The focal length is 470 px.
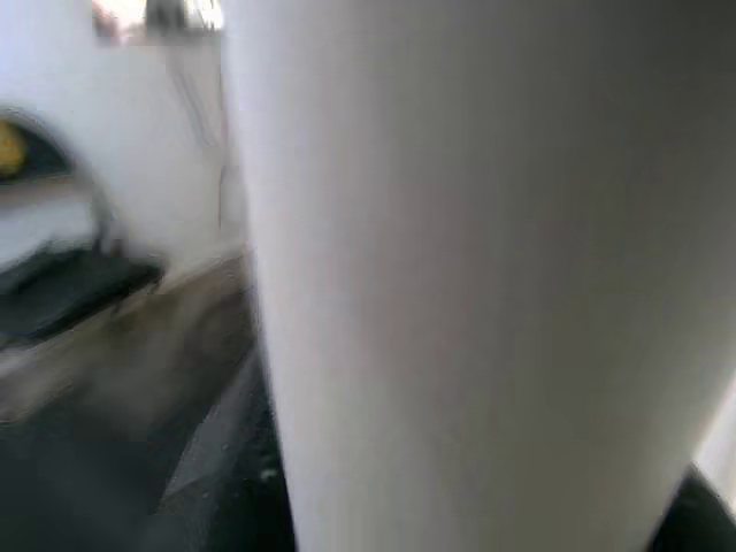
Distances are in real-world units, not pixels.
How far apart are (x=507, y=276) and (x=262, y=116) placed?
32mm

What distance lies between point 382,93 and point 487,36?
0.011 m

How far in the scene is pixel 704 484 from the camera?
62 mm

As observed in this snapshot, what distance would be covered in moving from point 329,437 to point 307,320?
0.016 meters

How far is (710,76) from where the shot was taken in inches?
1.67

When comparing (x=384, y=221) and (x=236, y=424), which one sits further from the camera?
(x=236, y=424)

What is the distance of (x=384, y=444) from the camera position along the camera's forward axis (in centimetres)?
5.7

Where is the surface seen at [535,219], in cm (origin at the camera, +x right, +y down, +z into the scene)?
(1.7, -0.5, 4.6)

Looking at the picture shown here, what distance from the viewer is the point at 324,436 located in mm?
61

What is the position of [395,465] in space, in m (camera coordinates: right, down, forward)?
(0.003, 0.024, 0.058)

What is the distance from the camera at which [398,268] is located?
4.9 centimetres

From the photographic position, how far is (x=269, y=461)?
0.066 m

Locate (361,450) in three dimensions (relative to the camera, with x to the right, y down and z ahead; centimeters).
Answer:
(-0.1, 2.3, 5.9)

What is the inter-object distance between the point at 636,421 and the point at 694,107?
34mm

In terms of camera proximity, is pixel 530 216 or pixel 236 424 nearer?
pixel 530 216

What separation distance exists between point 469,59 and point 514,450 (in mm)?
43

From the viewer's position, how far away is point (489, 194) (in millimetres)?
46

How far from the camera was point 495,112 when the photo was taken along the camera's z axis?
4.4 centimetres

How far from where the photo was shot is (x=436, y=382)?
0.172 ft

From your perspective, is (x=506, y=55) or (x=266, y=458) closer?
(x=506, y=55)
